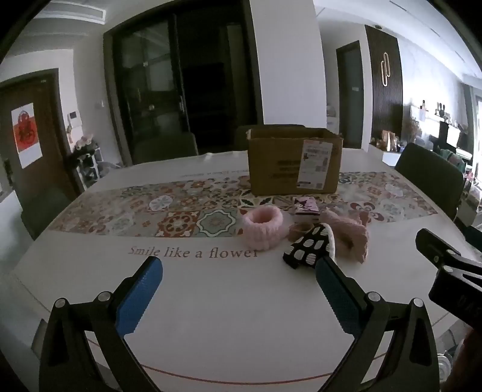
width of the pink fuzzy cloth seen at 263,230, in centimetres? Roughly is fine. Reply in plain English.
It's about 7 centimeters across.

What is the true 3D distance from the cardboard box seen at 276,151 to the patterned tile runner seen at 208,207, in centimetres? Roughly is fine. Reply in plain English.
Estimated: 21 centimeters.

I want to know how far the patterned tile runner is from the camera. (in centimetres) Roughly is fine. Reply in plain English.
Approximately 46 centimeters.

